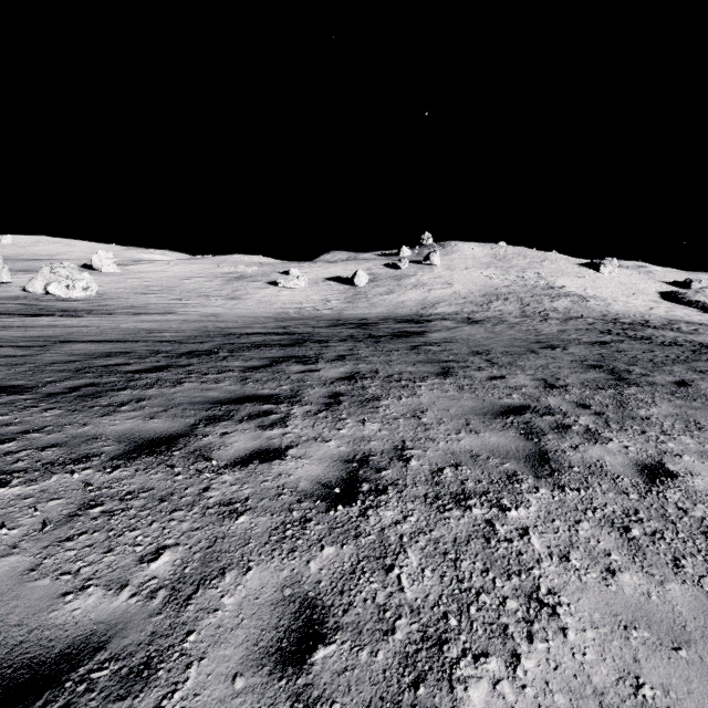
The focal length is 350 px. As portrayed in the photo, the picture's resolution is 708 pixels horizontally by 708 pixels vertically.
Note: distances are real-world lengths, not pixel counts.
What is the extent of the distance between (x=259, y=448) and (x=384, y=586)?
212cm

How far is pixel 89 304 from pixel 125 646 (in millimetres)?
32224

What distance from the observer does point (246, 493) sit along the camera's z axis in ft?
9.77

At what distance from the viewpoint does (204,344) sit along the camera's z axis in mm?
11352

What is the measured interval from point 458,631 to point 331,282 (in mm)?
47725

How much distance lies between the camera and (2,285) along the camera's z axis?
1284 inches

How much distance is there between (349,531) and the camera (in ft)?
8.45

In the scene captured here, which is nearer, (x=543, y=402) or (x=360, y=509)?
(x=360, y=509)

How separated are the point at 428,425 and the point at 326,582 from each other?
9.38 ft

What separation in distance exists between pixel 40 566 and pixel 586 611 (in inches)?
127

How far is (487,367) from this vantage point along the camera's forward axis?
8883 millimetres

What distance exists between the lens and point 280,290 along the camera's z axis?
42.7 meters

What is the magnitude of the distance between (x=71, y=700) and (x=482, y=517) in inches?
102

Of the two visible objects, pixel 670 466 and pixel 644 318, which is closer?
pixel 670 466

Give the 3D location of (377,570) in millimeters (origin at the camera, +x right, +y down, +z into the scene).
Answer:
(150, 1363, 2230)

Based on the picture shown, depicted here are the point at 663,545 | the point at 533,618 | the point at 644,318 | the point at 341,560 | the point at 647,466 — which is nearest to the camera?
the point at 533,618

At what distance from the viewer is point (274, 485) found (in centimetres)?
313

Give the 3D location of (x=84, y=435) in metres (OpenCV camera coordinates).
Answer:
(-2.95, 0.89, 3.88)

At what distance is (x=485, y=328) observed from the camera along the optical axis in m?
21.5

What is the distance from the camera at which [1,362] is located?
7375 millimetres

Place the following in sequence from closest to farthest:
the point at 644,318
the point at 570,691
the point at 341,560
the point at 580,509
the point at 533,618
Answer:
the point at 570,691 < the point at 533,618 < the point at 341,560 < the point at 580,509 < the point at 644,318

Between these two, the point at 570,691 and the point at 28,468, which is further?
the point at 28,468

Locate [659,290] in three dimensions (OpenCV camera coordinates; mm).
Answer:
(52789, -10978, 61094)
